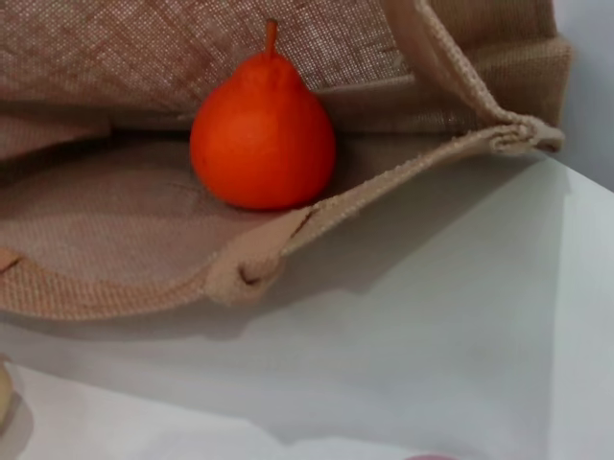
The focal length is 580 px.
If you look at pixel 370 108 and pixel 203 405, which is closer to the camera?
pixel 203 405

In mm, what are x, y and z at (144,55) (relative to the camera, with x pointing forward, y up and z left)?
(305, 92, 88)

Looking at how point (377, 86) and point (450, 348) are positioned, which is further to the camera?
point (377, 86)

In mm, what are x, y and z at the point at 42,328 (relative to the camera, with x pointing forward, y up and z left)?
(257, -42, 118)

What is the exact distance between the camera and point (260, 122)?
0.286m

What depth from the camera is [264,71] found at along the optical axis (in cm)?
29.0

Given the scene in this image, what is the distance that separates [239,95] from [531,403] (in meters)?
0.191

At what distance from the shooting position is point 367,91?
0.326 meters

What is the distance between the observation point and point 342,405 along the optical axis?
21.6 centimetres

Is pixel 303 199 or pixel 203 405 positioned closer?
pixel 203 405

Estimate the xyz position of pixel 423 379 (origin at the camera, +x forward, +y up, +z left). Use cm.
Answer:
(22.3, -5.7, -4.2)

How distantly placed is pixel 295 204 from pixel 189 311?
0.270ft

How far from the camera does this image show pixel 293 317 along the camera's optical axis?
9.87 inches

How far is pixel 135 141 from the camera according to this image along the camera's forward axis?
37.6 centimetres

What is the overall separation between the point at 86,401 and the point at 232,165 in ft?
0.418

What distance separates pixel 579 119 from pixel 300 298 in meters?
0.214

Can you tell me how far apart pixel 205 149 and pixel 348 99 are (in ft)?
0.297

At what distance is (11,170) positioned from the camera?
1.097 ft

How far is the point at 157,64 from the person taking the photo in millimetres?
313

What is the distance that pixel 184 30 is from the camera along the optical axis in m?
0.299
